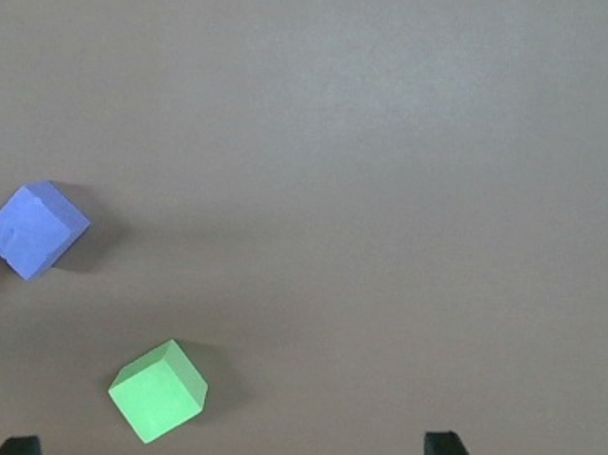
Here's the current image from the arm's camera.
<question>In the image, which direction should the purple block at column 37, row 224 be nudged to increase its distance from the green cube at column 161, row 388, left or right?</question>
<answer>Left</answer>
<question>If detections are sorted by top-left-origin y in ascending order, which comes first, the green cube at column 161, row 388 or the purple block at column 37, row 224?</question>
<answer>The purple block</answer>
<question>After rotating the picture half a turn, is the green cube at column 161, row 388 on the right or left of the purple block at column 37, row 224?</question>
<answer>Left</answer>
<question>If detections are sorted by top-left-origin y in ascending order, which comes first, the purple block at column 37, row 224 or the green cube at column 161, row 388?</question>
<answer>The purple block</answer>
